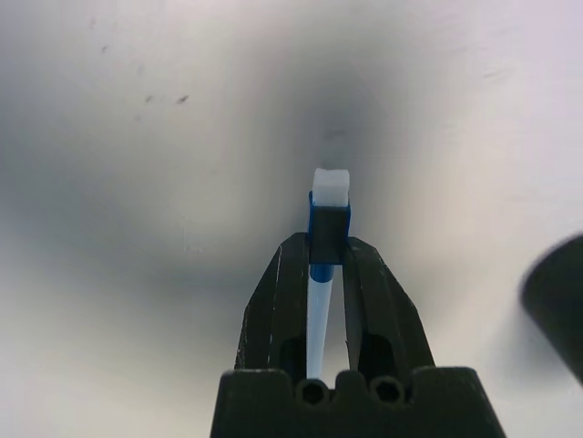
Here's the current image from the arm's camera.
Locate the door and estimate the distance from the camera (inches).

not in this picture

